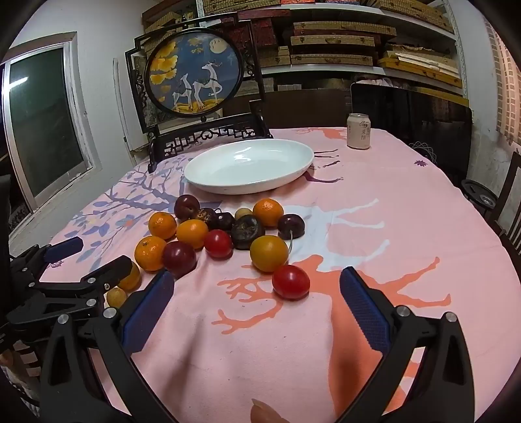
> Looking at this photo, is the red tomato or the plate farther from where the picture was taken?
plate
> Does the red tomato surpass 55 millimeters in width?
no
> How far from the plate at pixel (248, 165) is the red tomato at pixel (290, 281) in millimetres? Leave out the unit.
316
